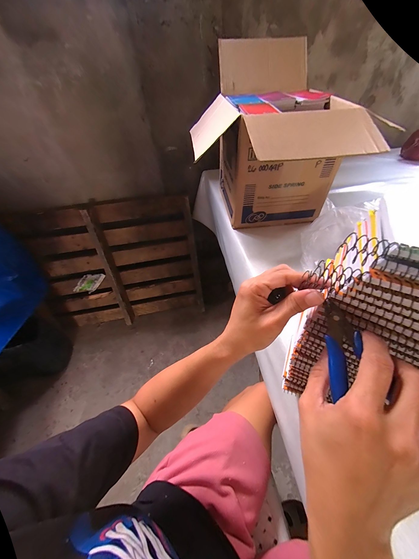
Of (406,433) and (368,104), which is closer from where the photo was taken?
(406,433)

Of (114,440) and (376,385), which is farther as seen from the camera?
(114,440)

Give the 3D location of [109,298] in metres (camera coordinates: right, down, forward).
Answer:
(-0.613, 0.114, 1.258)

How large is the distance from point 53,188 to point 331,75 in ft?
4.376

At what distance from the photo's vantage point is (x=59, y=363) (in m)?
1.135

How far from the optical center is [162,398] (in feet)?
0.907

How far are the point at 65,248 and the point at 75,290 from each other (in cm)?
25.6

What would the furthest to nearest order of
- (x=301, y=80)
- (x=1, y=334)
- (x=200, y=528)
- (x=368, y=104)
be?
(x=368, y=104) → (x=1, y=334) → (x=301, y=80) → (x=200, y=528)

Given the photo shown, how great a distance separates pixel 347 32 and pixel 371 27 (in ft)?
0.292

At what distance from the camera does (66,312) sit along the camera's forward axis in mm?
1219

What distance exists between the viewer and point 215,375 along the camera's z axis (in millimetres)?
253

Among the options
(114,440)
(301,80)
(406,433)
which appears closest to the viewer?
(406,433)

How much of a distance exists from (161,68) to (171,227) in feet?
2.075

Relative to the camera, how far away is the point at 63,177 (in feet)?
3.097

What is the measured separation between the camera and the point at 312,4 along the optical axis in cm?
70.5

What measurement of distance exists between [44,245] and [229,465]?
120.6 cm

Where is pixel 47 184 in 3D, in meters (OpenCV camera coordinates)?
(-0.762, -0.447, 0.958)

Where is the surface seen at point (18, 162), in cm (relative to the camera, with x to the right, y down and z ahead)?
(-78.7, -48.5, 84.4)

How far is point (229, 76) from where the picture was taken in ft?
1.965

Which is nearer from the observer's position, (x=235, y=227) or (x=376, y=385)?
(x=376, y=385)

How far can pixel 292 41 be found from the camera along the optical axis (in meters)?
0.582

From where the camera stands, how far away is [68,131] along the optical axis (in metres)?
0.741

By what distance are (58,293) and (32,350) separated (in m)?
0.305
